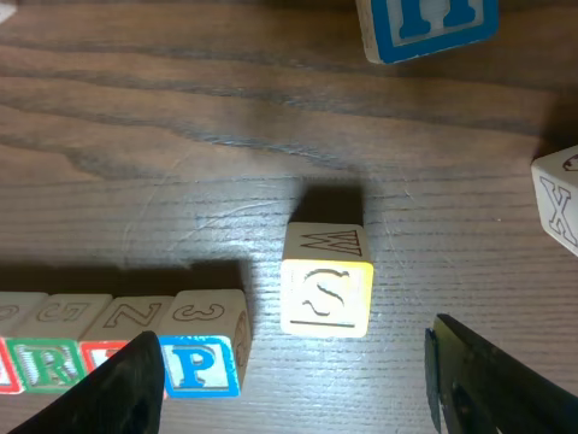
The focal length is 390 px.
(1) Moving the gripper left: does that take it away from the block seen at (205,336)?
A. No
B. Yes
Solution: A
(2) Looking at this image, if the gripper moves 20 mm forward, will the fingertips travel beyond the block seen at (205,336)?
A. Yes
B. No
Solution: B
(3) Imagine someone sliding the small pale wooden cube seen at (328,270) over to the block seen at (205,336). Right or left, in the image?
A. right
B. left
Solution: B
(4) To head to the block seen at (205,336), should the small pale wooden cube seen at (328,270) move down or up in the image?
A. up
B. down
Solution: B
